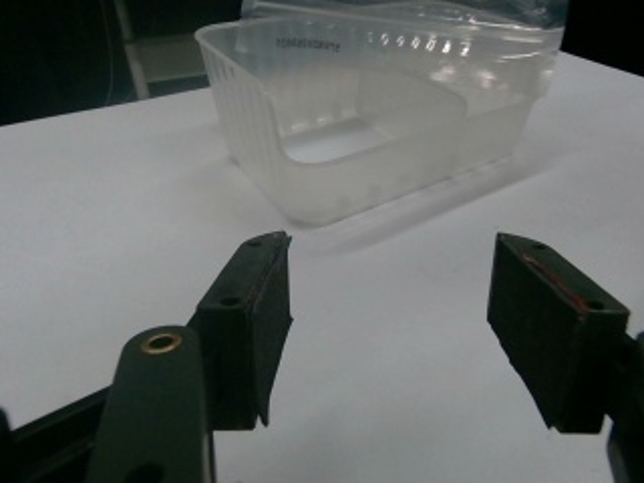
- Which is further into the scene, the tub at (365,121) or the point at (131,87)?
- the point at (131,87)
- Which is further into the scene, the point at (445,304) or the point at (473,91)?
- the point at (473,91)
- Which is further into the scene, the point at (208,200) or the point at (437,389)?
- the point at (208,200)
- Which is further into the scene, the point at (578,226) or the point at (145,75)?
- the point at (145,75)
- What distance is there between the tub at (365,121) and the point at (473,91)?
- 9.9 cm
